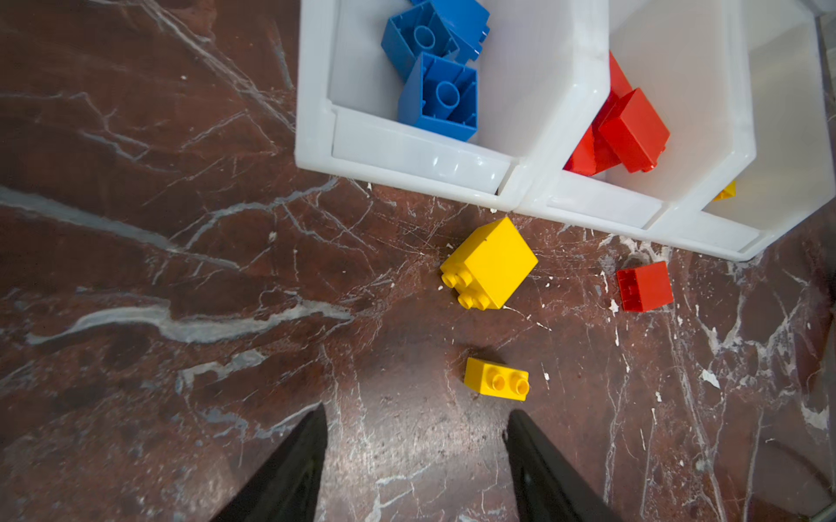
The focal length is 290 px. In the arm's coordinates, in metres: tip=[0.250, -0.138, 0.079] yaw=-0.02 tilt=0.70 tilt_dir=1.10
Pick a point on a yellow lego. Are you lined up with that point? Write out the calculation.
Yellow lego: pixel (489, 265)
Going straight down, the gripper lands at: (368, 378)
Offset right in the image ≈ 0.058 m
Offset up in the image ≈ 0.056 m
Image right, in the arm's axes = (cos(yaw), sin(yaw)) = (cos(-0.02), sin(-0.02)) = (1.000, -0.020)
Image up, in the arm's axes = (-sin(yaw), cos(yaw)) = (0.020, 1.000)
Move = offset right × image right + offset up × image up = 0.058 × (1.000, -0.020) + 0.056 × (0.020, 1.000) = (0.059, 0.055) m
Goal = tip + move = (0.250, -0.138) + (0.059, 0.055) = (0.309, -0.083) m
Length of the move = √(0.059² + 0.055²) = 0.081 m
Lined up (within 0.02 m)? 0.081 ≥ 0.02, so no
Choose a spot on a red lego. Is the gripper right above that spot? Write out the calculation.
Red lego: pixel (645, 281)
Going straight down, the gripper lands at: (368, 378)
Offset right in the image ≈ 0.211 m
Offset up in the image ≈ 0.052 m
Image right, in the arm's axes = (cos(yaw), sin(yaw)) = (cos(-0.02), sin(-0.02)) = (1.000, -0.020)
Image up, in the arm's axes = (-sin(yaw), cos(yaw)) = (0.020, 1.000)
Move = offset right × image right + offset up × image up = 0.211 × (1.000, -0.020) + 0.052 × (0.020, 1.000) = (0.212, 0.048) m
Goal = tip + move = (0.250, -0.138) + (0.212, 0.048) = (0.462, -0.090) m
Length of the move = √(0.212² + 0.048²) = 0.217 m
Lined up (within 0.02 m)? 0.217 ≥ 0.02, so no
